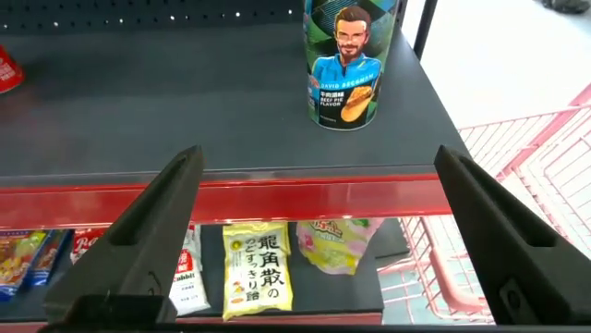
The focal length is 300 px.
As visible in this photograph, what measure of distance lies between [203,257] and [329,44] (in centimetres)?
56.7

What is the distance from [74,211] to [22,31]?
339 millimetres

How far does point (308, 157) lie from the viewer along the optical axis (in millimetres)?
281

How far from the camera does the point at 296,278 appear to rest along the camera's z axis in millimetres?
607

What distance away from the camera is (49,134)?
291mm

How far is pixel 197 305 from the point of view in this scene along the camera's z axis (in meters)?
0.593

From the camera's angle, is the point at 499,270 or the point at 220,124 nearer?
the point at 499,270

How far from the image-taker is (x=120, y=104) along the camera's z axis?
0.317m

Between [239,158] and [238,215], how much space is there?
55 millimetres

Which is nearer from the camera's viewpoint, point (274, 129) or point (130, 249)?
point (130, 249)

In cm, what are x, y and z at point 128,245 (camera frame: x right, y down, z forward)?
(-4.2, 2.0, 7.8)

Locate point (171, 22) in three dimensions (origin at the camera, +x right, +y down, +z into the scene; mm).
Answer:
(-177, -212, 444)

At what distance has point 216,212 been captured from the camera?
0.926ft

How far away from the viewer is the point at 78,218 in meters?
0.273

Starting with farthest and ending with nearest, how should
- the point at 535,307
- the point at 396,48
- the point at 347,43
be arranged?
the point at 396,48 → the point at 347,43 → the point at 535,307

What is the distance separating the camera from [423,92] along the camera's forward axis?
33.9 cm

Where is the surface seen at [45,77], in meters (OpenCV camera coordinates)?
(-0.290, -0.106, 0.357)

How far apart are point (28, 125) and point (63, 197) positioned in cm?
10.9

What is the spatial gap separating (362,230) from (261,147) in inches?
10.33

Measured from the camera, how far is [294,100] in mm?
331

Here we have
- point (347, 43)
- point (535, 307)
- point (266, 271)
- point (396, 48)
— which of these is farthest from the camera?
point (266, 271)

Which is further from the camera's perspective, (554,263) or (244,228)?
(244,228)

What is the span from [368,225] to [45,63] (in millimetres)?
485
